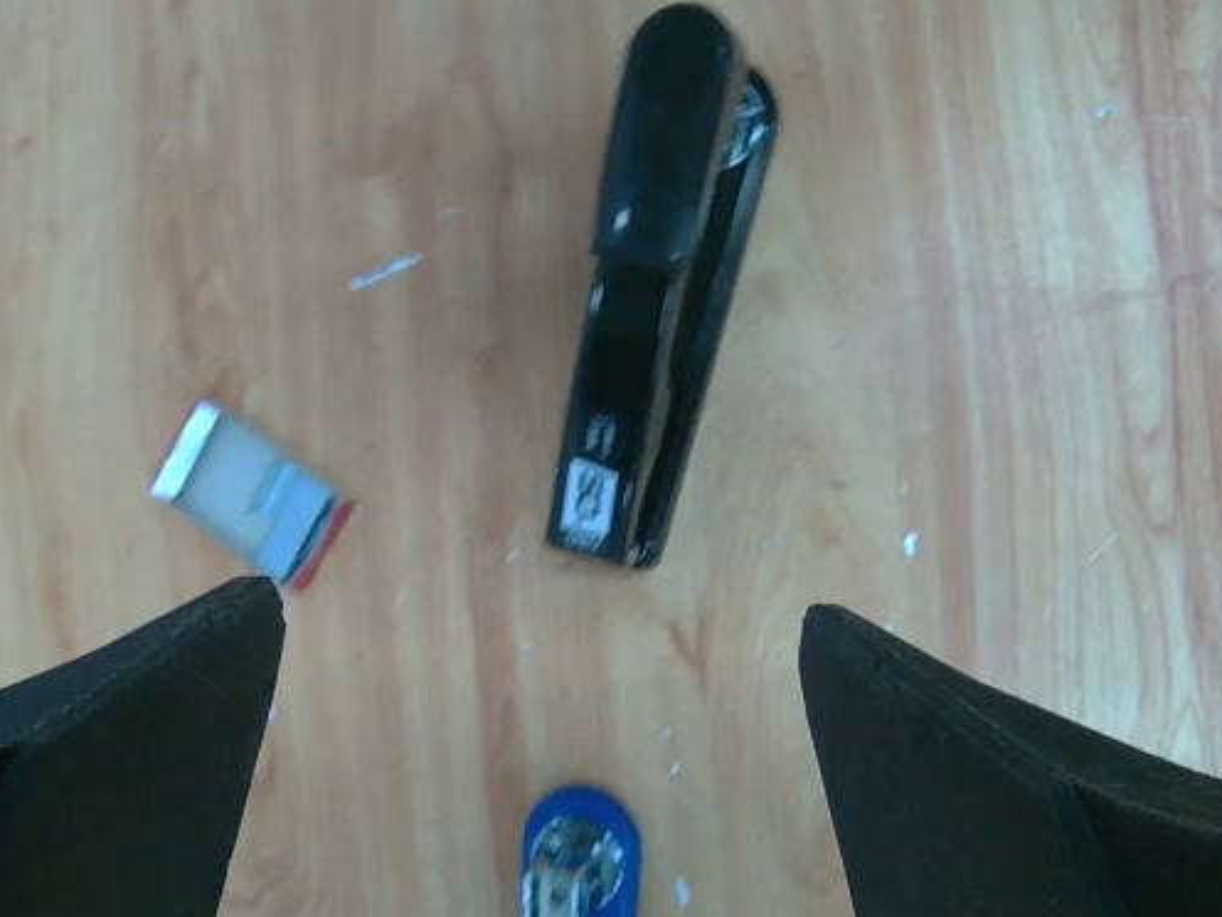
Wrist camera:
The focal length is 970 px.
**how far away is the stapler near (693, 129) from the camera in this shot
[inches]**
9.2

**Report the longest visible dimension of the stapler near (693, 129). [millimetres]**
139

